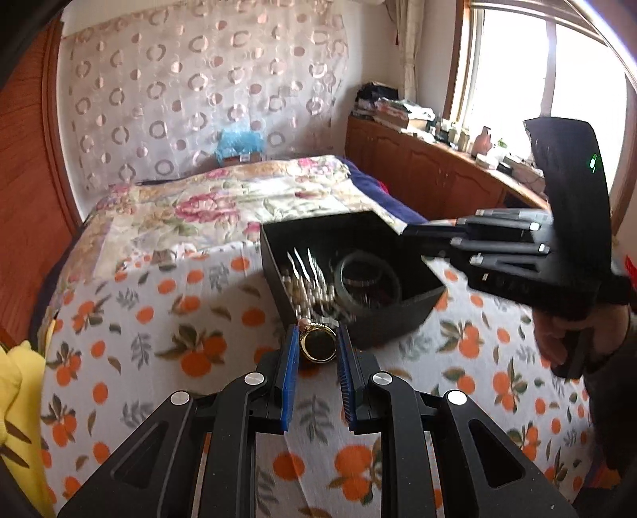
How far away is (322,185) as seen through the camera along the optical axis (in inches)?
44.70

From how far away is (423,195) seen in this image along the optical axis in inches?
57.50

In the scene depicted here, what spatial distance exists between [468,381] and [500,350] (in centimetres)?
6.7

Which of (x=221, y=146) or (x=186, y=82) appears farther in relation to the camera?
(x=221, y=146)

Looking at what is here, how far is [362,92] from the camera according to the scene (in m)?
1.697

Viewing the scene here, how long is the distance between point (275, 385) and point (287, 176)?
123.1cm

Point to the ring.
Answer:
(317, 346)

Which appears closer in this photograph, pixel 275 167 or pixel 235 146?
pixel 275 167

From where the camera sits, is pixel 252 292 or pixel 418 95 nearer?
pixel 252 292

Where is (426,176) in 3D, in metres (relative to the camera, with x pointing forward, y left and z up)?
(1.391, -0.701, 0.611)

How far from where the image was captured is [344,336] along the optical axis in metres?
0.110

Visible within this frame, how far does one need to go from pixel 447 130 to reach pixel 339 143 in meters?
0.987

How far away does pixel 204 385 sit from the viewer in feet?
0.530

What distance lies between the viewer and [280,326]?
21.2 cm

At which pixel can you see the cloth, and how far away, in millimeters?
(167, 358), 171 millimeters

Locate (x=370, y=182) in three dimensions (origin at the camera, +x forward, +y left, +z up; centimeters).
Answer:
(120.8, -27.2, 46.4)

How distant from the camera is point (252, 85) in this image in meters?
1.421

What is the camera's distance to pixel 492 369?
0.187 m

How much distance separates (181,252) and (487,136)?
5.546 feet
